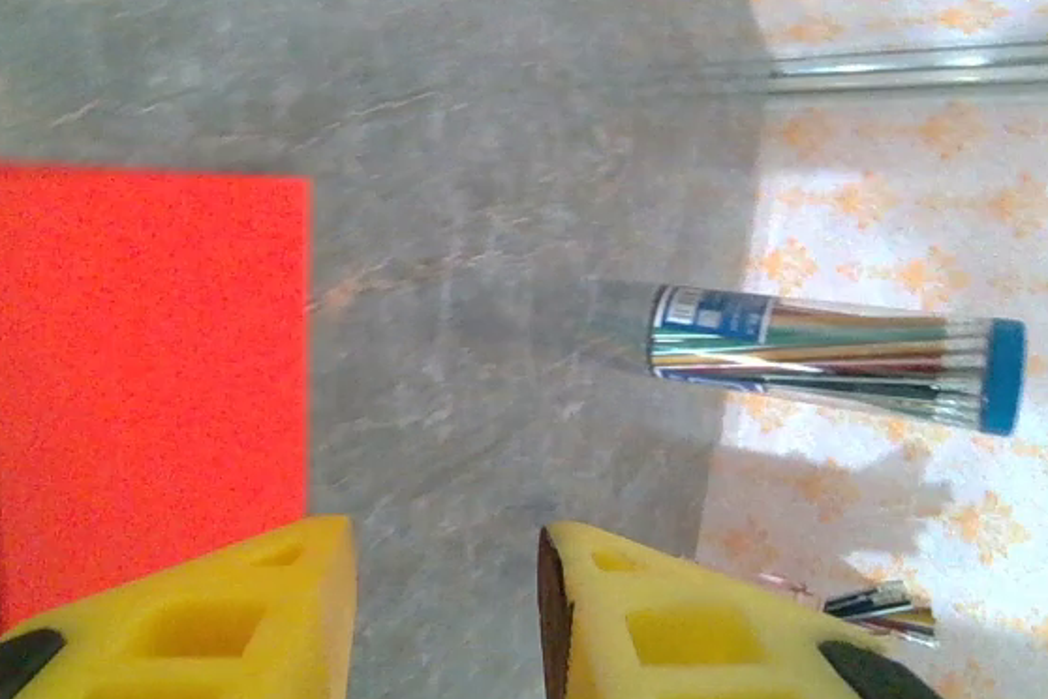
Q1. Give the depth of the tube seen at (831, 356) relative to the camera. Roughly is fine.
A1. About 45 cm.

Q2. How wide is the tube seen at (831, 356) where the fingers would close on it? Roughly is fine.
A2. About 6 cm.

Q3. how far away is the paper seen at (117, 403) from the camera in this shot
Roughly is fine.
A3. About 17 cm.

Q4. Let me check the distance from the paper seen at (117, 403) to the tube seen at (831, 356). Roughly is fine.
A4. About 42 cm.

